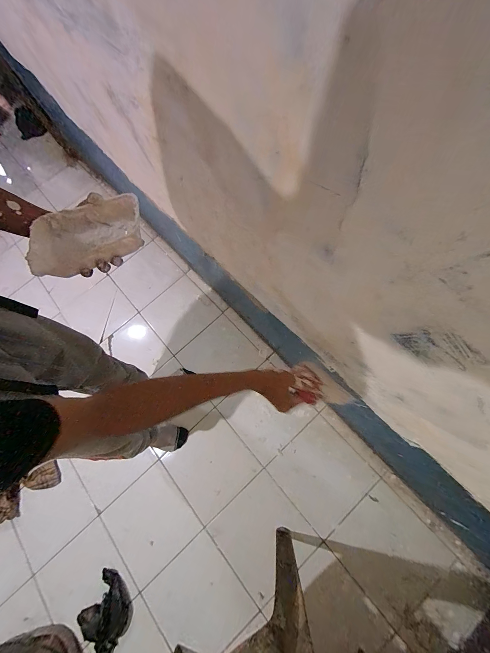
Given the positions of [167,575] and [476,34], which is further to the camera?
[167,575]

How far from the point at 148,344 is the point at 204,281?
1.394 feet

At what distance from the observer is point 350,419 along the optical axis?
1.010 metres

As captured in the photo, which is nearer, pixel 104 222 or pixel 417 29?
pixel 417 29

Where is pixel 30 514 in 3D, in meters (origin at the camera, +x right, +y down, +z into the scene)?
(-0.905, 0.797, 1.072)

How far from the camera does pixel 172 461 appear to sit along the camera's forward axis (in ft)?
3.480

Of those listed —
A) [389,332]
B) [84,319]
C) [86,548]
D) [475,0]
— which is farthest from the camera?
[84,319]

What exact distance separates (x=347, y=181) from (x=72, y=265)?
407 millimetres

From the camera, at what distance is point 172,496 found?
3.427 feet

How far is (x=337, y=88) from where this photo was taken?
0.170m

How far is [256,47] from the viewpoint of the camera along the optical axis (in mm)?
192

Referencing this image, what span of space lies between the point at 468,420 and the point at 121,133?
0.876 metres

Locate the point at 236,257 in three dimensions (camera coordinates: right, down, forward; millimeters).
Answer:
(-21, -162, 597)

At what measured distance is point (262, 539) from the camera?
36.85 inches

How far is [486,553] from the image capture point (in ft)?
2.531

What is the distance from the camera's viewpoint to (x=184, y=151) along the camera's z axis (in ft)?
1.343

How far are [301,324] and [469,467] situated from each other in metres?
0.368

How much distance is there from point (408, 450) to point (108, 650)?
121.7 cm

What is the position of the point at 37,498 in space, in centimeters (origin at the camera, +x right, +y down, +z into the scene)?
(-87.5, 72.4, 107.0)

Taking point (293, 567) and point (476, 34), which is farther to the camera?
point (293, 567)

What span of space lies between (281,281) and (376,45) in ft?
1.101

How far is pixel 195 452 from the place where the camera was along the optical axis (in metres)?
1.061

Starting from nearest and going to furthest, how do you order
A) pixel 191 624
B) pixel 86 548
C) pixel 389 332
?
pixel 389 332, pixel 191 624, pixel 86 548
